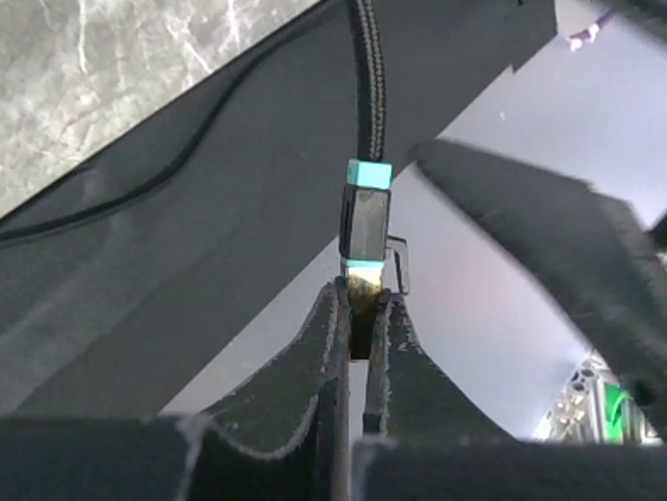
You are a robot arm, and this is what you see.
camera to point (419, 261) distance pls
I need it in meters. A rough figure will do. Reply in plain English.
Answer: About 0.46 m.
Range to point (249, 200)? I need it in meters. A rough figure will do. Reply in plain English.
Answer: 0.34 m.
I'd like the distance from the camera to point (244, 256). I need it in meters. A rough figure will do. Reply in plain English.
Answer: It's 0.34 m away.
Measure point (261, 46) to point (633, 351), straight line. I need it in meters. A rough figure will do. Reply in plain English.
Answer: Roughly 0.23 m in a straight line.
